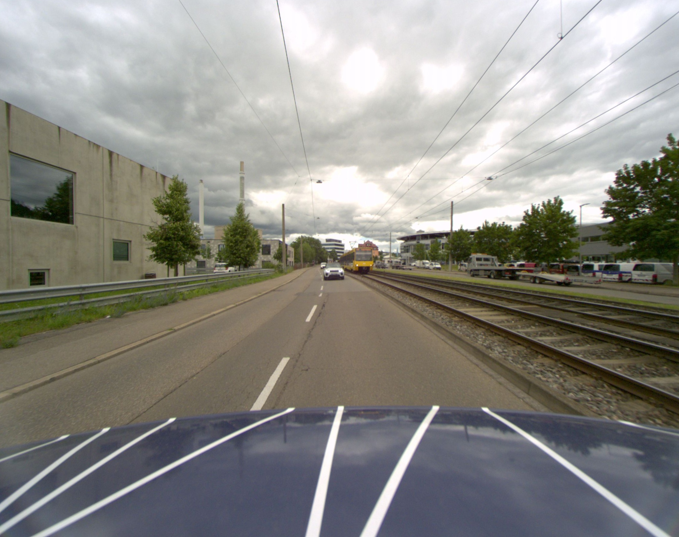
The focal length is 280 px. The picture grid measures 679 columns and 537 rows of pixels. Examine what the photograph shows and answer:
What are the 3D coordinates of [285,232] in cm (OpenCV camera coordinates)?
(-981, -654, 5079)

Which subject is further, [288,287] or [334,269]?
[334,269]

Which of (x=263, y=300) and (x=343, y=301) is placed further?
(x=263, y=300)

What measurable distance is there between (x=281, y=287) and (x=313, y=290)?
132 inches

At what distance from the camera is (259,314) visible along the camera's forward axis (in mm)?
10277

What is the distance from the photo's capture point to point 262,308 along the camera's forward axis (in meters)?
11.3

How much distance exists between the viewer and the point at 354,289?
1856 cm

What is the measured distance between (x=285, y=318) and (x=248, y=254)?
63.0 ft

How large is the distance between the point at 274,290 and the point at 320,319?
32.1 feet

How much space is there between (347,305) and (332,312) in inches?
62.0

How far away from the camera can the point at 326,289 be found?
17791 mm

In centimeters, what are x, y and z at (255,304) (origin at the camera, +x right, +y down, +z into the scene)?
(-386, 165, 1293)

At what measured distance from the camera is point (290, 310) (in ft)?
34.3

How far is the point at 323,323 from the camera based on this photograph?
809 centimetres

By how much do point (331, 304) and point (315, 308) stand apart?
3.51 feet

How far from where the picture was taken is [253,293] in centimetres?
1651

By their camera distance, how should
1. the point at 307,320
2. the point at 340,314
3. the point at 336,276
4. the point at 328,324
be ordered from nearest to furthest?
the point at 328,324
the point at 307,320
the point at 340,314
the point at 336,276

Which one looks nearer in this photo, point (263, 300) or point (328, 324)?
point (328, 324)

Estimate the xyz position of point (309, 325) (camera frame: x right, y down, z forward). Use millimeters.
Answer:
(-827, 1582, 7799)

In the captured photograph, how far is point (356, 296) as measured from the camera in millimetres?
14835

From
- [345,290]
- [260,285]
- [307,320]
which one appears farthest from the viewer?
[260,285]

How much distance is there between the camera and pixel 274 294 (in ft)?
53.6

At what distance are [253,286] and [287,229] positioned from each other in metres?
31.6
